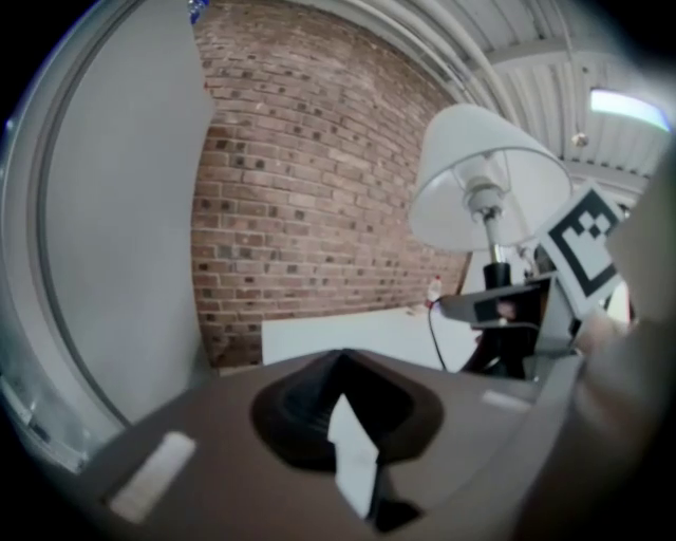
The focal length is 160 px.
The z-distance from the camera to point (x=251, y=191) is 522mm.
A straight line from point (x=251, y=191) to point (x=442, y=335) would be 1018mm long.
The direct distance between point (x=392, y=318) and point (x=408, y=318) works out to 95mm.
